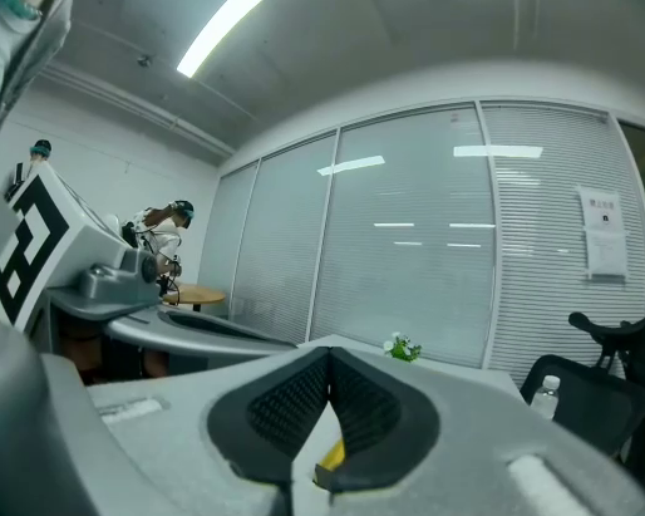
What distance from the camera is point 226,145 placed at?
264.5cm

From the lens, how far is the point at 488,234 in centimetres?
79.6

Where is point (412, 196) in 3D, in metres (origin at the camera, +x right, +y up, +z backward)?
(0.561, 0.386, -1.080)

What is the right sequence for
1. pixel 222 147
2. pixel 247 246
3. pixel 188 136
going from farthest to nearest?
1. pixel 222 147
2. pixel 188 136
3. pixel 247 246

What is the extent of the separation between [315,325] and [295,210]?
98.7cm

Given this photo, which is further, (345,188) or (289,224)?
(289,224)

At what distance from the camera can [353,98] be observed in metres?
1.498

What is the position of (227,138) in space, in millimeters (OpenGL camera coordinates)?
(-1691, 2082, -2821)

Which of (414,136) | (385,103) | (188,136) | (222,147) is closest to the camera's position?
(414,136)

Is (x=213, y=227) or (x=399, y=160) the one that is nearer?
(x=399, y=160)

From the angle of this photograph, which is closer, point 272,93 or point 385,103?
point 385,103

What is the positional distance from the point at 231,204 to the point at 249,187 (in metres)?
0.406

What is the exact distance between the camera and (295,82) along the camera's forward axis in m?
2.048

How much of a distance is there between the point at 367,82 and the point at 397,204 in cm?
144.2

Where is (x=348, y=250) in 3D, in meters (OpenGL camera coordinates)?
(0.176, 0.051, -1.285)

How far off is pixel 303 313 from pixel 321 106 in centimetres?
210.6

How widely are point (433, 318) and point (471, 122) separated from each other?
1299 mm

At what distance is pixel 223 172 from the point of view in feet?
9.150

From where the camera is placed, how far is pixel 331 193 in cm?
144.4

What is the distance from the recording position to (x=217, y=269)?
2.324 meters

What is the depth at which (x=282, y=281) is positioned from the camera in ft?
5.230

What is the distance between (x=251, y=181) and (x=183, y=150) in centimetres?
156.6

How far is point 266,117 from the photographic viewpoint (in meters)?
2.379
